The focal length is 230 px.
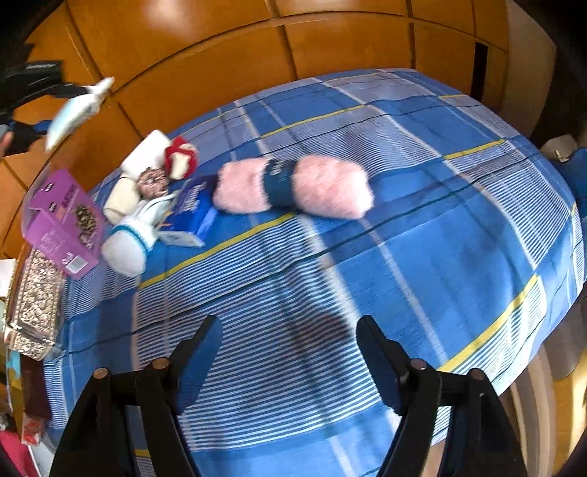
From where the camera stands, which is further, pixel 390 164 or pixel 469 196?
pixel 390 164

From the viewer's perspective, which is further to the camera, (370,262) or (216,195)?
(216,195)

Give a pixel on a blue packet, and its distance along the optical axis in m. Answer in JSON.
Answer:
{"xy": [194, 209], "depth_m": 0.181}

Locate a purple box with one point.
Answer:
(62,220)

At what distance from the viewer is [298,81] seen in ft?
1.249

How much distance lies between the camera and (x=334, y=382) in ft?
0.371

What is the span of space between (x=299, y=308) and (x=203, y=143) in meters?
0.303

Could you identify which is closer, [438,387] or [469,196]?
[438,387]

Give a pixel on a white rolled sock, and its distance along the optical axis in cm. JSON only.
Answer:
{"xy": [128, 242], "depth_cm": 17.5}

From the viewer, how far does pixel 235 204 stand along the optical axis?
181 mm

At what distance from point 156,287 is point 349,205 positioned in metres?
0.177

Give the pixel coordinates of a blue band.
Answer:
(294,185)

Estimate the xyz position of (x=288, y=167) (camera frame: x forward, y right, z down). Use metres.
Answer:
(0.157, 0.000, -0.066)

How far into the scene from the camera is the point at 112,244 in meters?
0.166

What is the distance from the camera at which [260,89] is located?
0.405 m

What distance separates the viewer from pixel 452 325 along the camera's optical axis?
0.110 m

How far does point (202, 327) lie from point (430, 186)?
207mm

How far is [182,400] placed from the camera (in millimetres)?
62

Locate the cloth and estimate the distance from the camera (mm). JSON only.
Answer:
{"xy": [422, 257], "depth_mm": 138}

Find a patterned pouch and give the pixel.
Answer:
(35, 305)

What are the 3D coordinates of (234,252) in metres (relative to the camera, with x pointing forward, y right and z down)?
(0.177, -0.043, -0.003)

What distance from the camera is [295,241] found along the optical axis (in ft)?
0.552

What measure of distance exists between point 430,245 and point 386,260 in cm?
3.8
